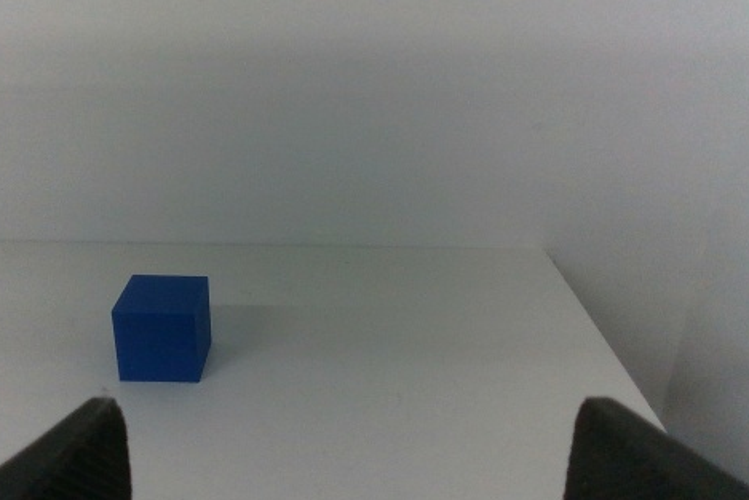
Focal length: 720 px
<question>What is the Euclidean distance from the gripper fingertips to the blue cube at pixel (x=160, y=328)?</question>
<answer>33.2 centimeters.</answer>
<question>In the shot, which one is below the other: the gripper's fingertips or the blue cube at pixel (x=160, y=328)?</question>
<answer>The gripper's fingertips.</answer>
